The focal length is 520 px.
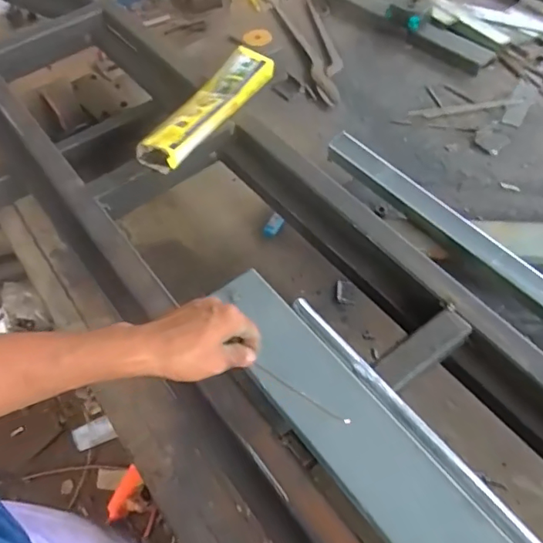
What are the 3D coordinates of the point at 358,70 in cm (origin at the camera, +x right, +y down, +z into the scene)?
(19.7, -45.7, 118.4)

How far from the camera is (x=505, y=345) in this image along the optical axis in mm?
630

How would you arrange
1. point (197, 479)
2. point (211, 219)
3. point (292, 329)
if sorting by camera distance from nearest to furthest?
point (292, 329) → point (197, 479) → point (211, 219)

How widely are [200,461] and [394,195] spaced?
1.690 ft

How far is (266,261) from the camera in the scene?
896 millimetres

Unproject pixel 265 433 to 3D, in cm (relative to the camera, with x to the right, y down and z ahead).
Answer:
(-0.7, 18.6, 59.6)

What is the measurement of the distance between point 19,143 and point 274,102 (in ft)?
1.711

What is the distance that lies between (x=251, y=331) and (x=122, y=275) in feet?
1.081

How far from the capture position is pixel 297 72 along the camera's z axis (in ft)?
3.883

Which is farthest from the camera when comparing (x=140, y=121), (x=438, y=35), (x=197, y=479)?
(x=438, y=35)

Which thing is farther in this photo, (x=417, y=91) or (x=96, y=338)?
(x=417, y=91)

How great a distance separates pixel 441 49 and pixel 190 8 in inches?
70.29

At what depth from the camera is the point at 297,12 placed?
1.359 metres

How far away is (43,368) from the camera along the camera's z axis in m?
0.408

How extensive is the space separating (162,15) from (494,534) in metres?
2.723

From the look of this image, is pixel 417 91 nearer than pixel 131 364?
No

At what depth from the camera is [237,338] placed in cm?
51.7

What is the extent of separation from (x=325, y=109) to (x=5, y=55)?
706mm

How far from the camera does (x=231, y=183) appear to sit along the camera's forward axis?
1.015 metres

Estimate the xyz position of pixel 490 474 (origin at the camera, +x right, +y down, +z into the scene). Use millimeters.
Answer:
(291, 269, 690)

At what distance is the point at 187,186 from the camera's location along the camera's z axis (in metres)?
1.003

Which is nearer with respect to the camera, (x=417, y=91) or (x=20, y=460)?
(x=417, y=91)

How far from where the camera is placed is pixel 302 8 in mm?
1361
